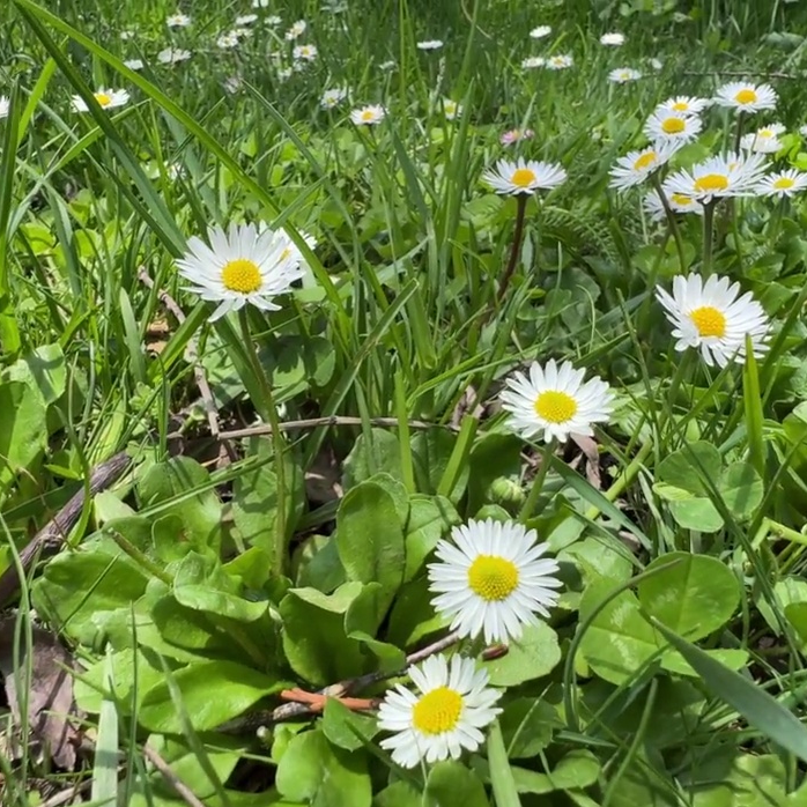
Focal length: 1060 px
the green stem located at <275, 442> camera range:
176 millimeters.
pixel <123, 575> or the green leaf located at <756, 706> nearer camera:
The green leaf located at <756, 706>.
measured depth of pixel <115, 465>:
207 millimeters.
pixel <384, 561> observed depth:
178 millimeters.
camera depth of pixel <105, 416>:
219 millimeters.
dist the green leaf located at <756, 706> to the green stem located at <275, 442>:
84 millimeters.
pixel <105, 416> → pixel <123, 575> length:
51 millimeters.
